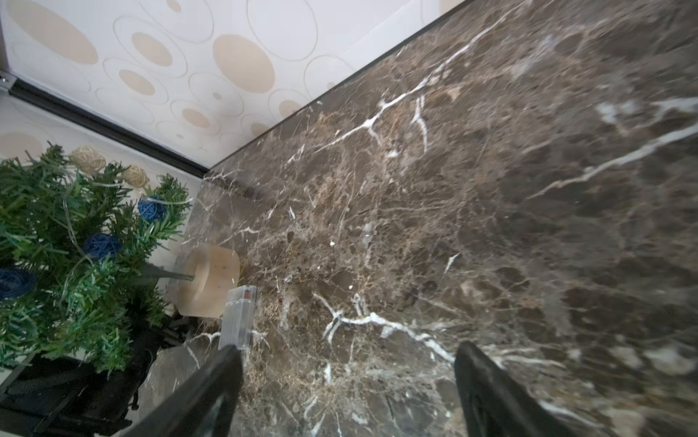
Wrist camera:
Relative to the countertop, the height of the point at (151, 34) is 21.5 centimeters.
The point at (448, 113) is 0.0 centimeters above the countertop.
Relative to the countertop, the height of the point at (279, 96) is 1.9 centimeters.
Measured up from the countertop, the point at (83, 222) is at 19.3 centimeters.
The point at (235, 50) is 11.7 centimeters above the countertop.
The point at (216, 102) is 8.6 centimeters above the countertop.
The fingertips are 11.5 centimeters off the countertop.
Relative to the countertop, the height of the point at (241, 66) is 9.6 centimeters.
